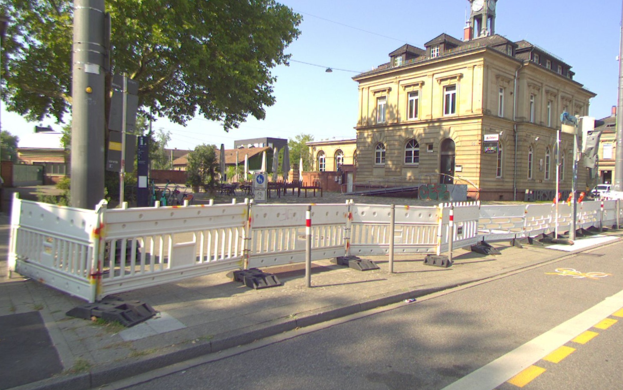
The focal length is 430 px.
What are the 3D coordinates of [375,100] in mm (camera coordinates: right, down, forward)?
(5579, -7957, 37204)

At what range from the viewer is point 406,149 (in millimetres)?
34905

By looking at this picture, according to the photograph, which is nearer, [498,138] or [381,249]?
[381,249]

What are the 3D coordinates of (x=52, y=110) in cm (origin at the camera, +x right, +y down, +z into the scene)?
(-1795, -559, 2929)

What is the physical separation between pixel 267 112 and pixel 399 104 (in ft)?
57.8

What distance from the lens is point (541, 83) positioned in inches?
1313

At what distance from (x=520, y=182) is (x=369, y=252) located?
2899 centimetres

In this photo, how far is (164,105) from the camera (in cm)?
3088

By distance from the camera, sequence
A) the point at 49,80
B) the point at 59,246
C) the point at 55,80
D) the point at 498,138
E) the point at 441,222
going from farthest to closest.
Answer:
the point at 498,138 > the point at 49,80 > the point at 55,80 > the point at 441,222 > the point at 59,246

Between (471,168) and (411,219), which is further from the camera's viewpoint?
(471,168)

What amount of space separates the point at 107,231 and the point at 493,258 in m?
7.38

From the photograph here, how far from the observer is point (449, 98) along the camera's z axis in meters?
32.0

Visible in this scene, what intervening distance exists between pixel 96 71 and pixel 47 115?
29447 millimetres

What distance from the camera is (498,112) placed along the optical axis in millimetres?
30879

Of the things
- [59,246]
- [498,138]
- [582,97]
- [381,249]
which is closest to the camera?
[59,246]

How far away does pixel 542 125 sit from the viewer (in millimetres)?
33985

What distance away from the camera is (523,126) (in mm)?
32390

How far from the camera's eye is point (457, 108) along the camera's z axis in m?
30.9

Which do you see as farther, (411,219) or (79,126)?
(411,219)

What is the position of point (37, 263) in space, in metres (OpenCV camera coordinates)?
(-3.37, 0.81, 5.23)

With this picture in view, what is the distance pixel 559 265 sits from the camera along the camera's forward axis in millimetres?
8229

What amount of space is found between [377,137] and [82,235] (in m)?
33.6

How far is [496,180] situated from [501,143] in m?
2.97
